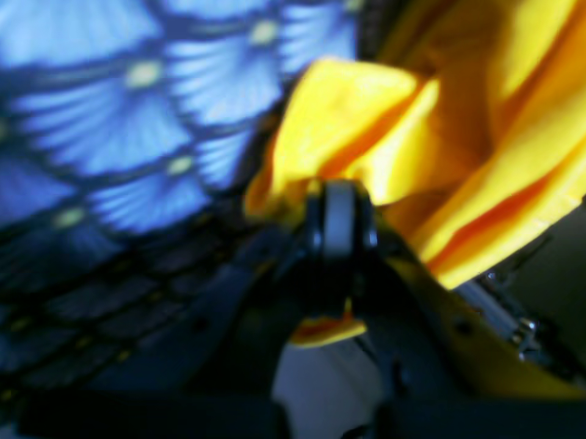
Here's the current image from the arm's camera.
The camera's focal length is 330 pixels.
* **point column 22, row 124 distance to camera:** 6.9 centimetres
* **point column 132, row 38 depth from viewpoint:** 6.8 centimetres
* **point column 362, row 214 camera distance:** 9.6 centimetres
* **point column 419, row 180 range from camera:** 11.4 centimetres
* **point column 535, row 24 depth estimate:** 8.6 centimetres
* **depth reading for point column 397, row 131:** 10.3 centimetres
